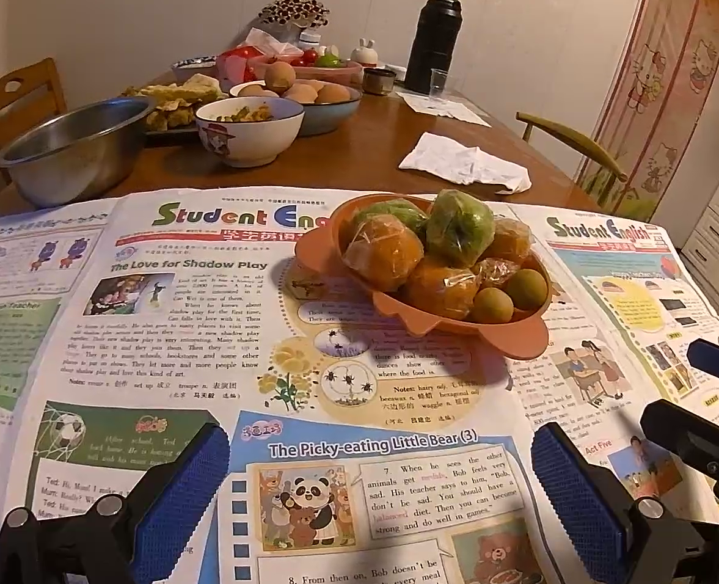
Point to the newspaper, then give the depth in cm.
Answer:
(147, 327), 19.1 cm

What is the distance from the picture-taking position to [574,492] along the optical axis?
7.6 cm

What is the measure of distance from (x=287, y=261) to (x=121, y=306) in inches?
4.50

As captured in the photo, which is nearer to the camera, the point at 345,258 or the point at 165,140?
the point at 345,258

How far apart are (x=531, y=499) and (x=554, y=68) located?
63.03 inches

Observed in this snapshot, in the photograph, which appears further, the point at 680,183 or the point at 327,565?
the point at 680,183

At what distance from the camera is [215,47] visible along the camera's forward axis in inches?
36.33

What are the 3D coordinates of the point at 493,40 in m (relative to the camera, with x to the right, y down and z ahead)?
(0.465, -0.928, 1.080)

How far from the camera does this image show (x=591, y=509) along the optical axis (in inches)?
2.59

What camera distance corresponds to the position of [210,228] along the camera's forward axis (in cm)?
26.4

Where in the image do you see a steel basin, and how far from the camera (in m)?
(80, 147), 0.242 m

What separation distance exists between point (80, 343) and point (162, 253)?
0.288ft

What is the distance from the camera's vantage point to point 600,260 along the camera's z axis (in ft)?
1.103

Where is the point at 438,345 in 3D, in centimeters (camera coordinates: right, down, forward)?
(4.6, 3.1, 21.3)

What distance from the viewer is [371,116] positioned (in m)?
0.579

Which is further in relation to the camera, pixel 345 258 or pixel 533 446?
pixel 345 258

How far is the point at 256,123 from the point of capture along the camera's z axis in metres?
0.313

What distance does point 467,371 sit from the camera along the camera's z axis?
7.94 inches

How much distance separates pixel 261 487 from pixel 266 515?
0.51 inches
